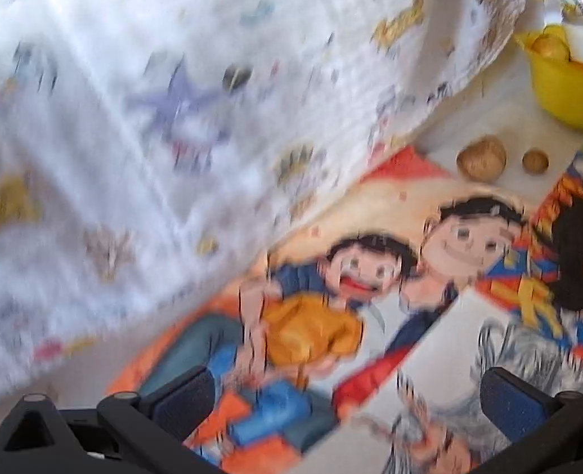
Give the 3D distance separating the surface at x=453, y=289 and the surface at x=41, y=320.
0.293 m.
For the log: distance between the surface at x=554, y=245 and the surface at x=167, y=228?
0.304 m.
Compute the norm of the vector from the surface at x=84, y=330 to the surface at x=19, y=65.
0.174 m.
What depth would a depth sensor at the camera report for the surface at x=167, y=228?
0.250 m.
